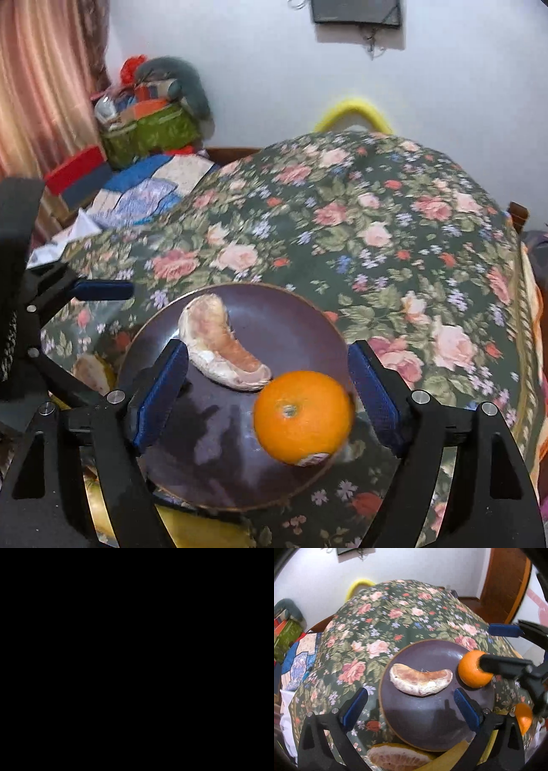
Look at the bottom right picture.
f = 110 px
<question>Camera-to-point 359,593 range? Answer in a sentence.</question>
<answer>Point 359,593 sits 38.1 centimetres from the camera.</answer>
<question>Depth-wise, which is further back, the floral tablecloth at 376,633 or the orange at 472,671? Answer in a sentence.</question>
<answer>Out of the floral tablecloth at 376,633 and the orange at 472,671, the one further from the camera is the floral tablecloth.</answer>
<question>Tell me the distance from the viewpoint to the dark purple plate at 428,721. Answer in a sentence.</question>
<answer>From the viewpoint of this photo, the dark purple plate at 428,721 is 13.4 centimetres away.</answer>
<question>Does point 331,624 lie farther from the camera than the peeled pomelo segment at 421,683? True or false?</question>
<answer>True.</answer>
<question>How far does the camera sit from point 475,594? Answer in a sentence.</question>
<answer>The photo places point 475,594 at a depth of 160.4 centimetres.</answer>
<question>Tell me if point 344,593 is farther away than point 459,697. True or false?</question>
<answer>True.</answer>
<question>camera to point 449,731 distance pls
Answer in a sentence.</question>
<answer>The distance between the lens and point 449,731 is 12.2 centimetres.</answer>
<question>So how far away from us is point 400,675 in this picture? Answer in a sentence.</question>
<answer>The depth of point 400,675 is 15.5 centimetres.</answer>
